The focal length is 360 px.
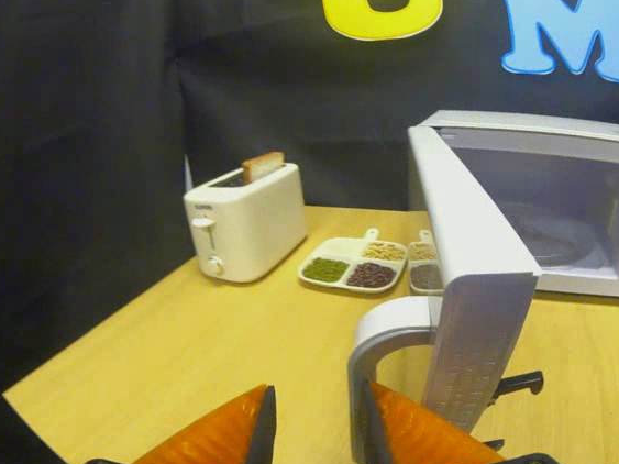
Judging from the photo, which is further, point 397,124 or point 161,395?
point 397,124

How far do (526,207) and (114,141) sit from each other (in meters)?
0.862

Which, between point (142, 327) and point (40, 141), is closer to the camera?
point (142, 327)

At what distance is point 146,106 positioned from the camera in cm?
77.9

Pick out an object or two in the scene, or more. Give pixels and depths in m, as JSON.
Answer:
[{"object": "wooden worktop", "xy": [217, 354], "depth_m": 0.398}, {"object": "microwave", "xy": [589, 210], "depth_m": 0.454}, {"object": "divided white tray", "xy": [354, 262], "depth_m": 0.555}, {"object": "white toaster", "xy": [244, 221], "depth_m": 0.498}]

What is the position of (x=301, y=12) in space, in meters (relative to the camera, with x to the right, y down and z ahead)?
(-0.020, -0.580, 0.683)

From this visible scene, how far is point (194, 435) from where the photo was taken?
0.095m

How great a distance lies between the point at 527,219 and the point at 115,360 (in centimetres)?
65.4

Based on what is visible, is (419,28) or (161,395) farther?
(419,28)

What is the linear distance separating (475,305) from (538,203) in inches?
21.37

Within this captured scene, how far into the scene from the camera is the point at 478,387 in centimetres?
11.6

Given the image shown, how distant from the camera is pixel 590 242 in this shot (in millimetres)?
420

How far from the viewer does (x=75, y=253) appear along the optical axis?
2.246 feet

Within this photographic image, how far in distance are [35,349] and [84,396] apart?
1.438ft

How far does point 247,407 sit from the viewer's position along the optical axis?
0.387ft

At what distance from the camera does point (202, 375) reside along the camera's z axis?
1.192ft

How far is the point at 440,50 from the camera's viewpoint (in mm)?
613

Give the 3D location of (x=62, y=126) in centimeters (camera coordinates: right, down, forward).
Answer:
(-52.8, -26.4, 60.7)
